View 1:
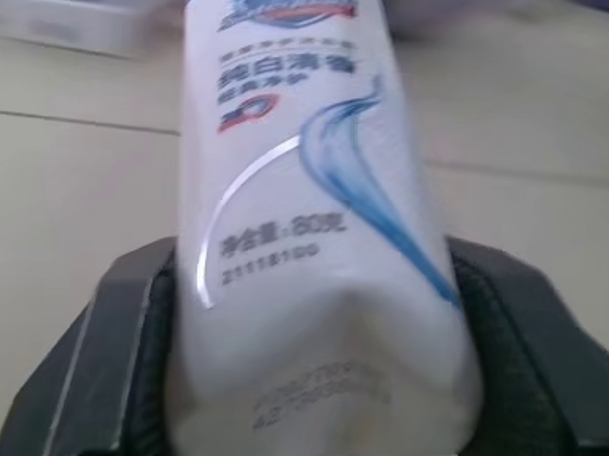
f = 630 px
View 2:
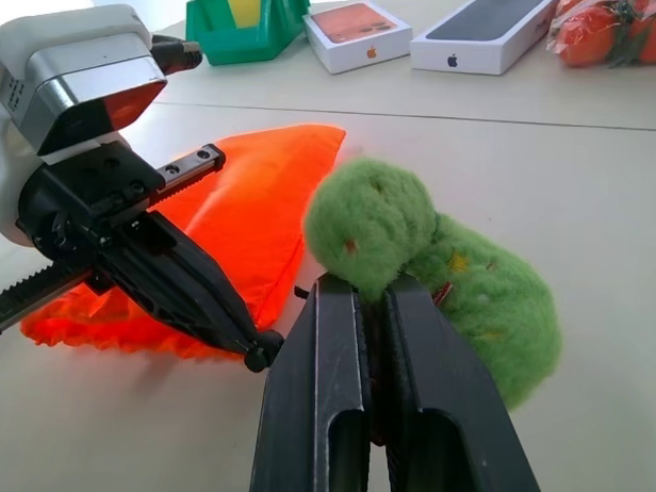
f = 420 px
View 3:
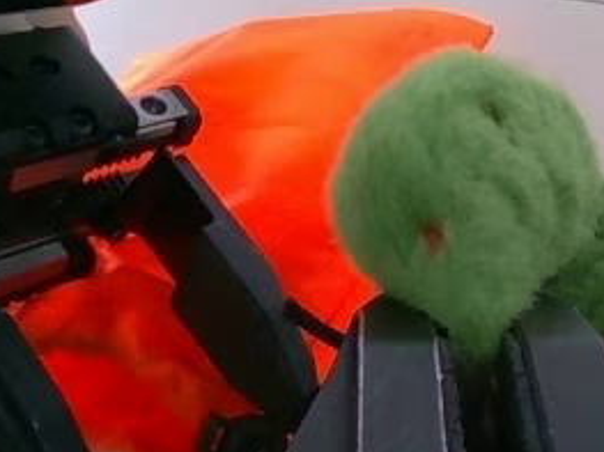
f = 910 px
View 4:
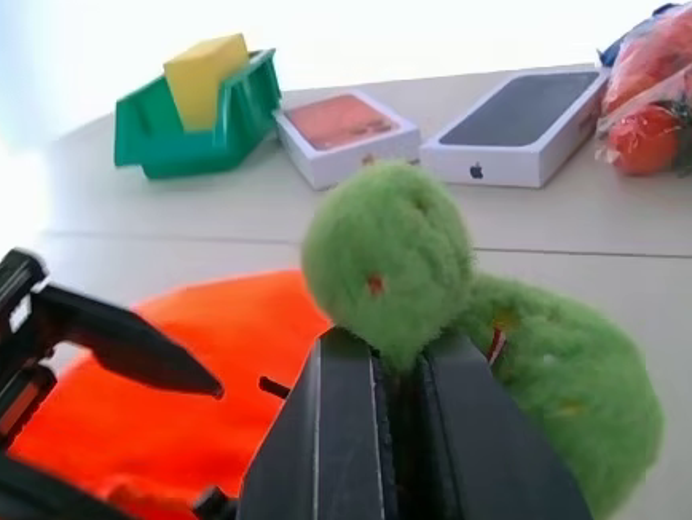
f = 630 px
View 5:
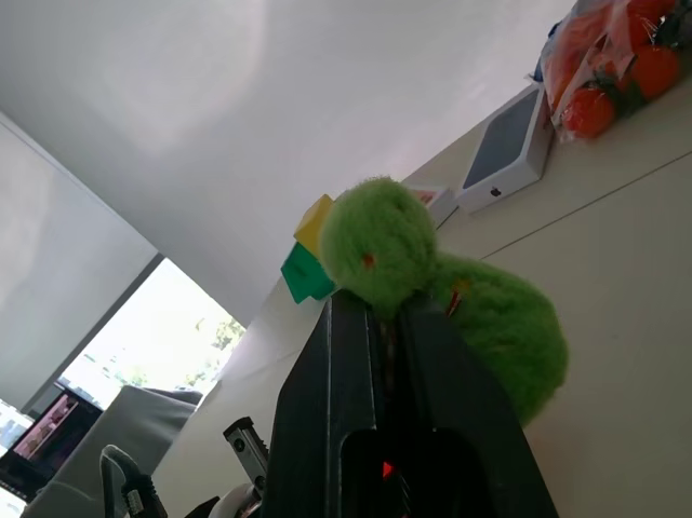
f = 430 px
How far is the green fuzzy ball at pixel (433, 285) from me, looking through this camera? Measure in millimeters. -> 95 millimeters
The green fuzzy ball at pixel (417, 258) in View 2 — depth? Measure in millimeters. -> 99 millimeters
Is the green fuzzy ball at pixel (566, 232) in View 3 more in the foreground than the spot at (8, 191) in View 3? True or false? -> true
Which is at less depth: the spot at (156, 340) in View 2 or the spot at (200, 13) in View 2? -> the spot at (156, 340) in View 2
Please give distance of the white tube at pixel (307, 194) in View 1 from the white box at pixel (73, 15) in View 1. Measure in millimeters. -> 327 millimeters
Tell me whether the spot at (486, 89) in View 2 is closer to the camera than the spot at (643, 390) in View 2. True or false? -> false
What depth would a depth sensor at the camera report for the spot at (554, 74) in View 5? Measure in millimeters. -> 436 millimeters
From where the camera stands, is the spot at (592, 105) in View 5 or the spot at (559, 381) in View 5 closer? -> the spot at (559, 381) in View 5
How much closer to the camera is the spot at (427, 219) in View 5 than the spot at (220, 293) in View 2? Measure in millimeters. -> 64 millimeters
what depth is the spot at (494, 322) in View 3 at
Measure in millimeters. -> 85 millimeters
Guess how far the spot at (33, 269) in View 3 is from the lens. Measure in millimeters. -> 183 millimeters
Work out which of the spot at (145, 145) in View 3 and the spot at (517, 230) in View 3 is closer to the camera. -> the spot at (517, 230) in View 3
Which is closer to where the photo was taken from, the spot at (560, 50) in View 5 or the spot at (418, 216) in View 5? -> the spot at (418, 216) in View 5
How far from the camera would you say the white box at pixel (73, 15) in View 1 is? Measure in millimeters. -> 349 millimeters
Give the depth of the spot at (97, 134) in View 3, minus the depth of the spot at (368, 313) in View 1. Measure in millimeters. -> 119 millimeters
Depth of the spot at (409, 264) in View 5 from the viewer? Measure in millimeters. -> 85 millimeters
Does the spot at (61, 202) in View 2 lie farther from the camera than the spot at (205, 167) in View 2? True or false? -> false
